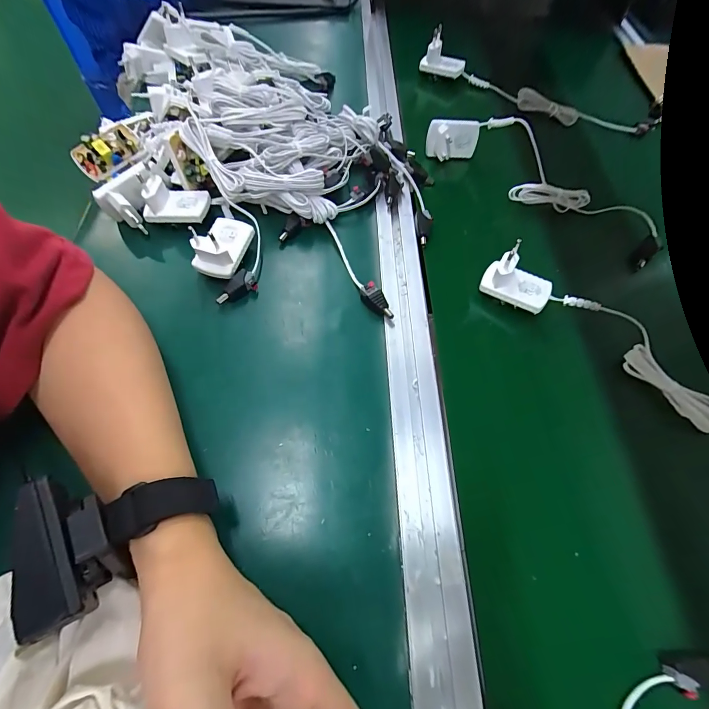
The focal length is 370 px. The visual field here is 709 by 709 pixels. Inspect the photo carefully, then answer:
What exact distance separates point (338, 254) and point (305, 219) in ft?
0.162

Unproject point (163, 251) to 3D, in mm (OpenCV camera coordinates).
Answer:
(-185, -99, 360)

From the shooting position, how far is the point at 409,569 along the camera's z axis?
9.60 inches

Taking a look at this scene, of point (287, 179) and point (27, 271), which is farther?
point (287, 179)

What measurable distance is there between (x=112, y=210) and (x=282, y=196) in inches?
6.59

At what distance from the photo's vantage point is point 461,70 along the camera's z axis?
53.0 centimetres

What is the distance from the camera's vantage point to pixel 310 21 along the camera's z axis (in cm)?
61.5

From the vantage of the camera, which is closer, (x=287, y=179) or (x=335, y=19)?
(x=287, y=179)

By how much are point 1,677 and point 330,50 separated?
80.8 cm

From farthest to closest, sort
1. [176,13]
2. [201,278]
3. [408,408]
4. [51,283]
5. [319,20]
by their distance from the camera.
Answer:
1. [319,20]
2. [176,13]
3. [201,278]
4. [408,408]
5. [51,283]

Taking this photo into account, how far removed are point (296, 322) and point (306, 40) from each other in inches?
22.67

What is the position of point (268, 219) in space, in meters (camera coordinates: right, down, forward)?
(-0.089, -0.140, 0.385)

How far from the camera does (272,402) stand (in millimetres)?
295

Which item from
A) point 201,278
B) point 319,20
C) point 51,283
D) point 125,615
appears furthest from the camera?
point 319,20

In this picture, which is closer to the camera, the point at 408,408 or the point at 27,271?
the point at 27,271

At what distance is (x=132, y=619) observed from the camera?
7.92 inches

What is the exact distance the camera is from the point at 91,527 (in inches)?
7.24

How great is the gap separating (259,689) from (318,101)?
562 mm

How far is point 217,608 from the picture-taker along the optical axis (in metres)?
0.173

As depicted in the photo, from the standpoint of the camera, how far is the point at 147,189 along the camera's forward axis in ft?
1.131

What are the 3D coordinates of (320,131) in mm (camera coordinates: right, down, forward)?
(-36, -237, 396)

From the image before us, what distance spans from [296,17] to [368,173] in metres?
0.415

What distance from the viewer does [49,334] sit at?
0.229 m
